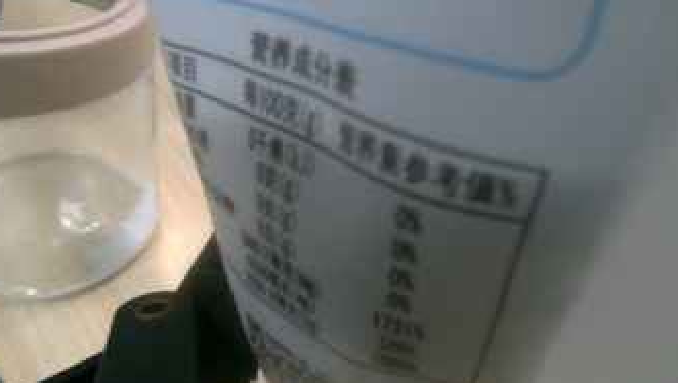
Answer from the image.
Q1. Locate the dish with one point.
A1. I can't spot any dish.

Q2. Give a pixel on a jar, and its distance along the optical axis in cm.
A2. <29, 156>, 11 centimeters

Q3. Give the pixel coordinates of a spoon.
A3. I don't see the spoon anywhere in the frame.

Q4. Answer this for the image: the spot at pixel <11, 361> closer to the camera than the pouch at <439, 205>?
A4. No

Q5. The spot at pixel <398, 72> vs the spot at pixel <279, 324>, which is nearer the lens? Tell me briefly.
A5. The spot at pixel <398, 72>, by the look of it.

